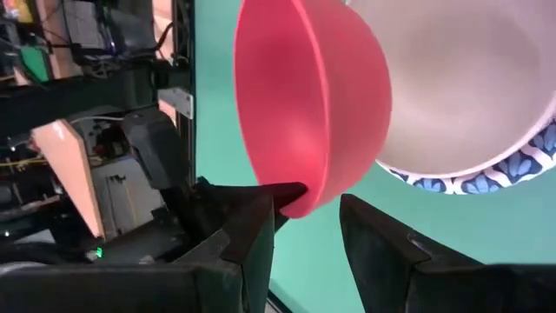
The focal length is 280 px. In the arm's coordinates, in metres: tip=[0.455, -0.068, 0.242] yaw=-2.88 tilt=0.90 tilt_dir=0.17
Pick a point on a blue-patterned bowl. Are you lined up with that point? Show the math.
Blue-patterned bowl: at (532, 161)
Spot straight below the gripper: (477, 143)
Gap right in the image ~ 0.034 m
Gap up in the image ~ -0.007 m
Image right, in the arm's axes = (cos(yaw), sin(yaw)) = (cos(-2.88), sin(-2.88)) = (-0.966, -0.259)
Image up, in the arm's axes = (-sin(yaw), cos(yaw)) = (0.259, -0.966)
Move = gap right * image right + gap up * image up = 0.034 * (-0.966, -0.259) + (-0.007) * (0.259, -0.966) = (-0.035, -0.002) m
Target = tip + move = (0.455, -0.068) + (-0.035, -0.002) = (0.420, -0.070) m
Distance to move = sqrt((-0.035)**2 + (-0.002)**2) = 0.035 m
Lined up (within 0.02 m)? 0.035 >= 0.02, so no
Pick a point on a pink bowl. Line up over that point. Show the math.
Pink bowl: at (314, 147)
Spot straight below the gripper: (477, 143)
Gap right in the image ~ -0.086 m
Gap up in the image ~ -0.005 m
Image right, in the arm's axes = (cos(yaw), sin(yaw)) = (cos(-2.88), sin(-2.88)) = (-0.966, -0.259)
Image up, in the arm's axes = (-sin(yaw), cos(yaw)) = (0.259, -0.966)
Move = gap right * image right + gap up * image up = -0.086 * (-0.966, -0.259) + (-0.005) * (0.259, -0.966) = (0.082, 0.027) m
Target = tip + move = (0.455, -0.068) + (0.082, 0.027) = (0.537, -0.041) m
Distance to move = sqrt(0.082**2 + 0.027**2) = 0.086 m
Already lined up (within 0.02 m)? 0.086 >= 0.02, so no
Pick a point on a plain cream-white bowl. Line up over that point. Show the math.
Plain cream-white bowl: at (470, 48)
Spot straight below the gripper: (477, 143)
Gap right in the image ~ -0.026 m
Gap up in the image ~ 0.074 m
Image right, in the arm's axes = (cos(yaw), sin(yaw)) = (cos(-2.88), sin(-2.88)) = (-0.966, -0.259)
Image up, in the arm's axes = (-sin(yaw), cos(yaw)) = (0.259, -0.966)
Move = gap right * image right + gap up * image up = -0.026 * (-0.966, -0.259) + 0.074 * (0.259, -0.966) = (0.044, -0.065) m
Target = tip + move = (0.455, -0.068) + (0.044, -0.065) = (0.499, -0.133) m
Distance to move = sqrt(0.044**2 + (-0.065)**2) = 0.078 m
Already lined up (within 0.02 m)? 0.078 >= 0.02, so no
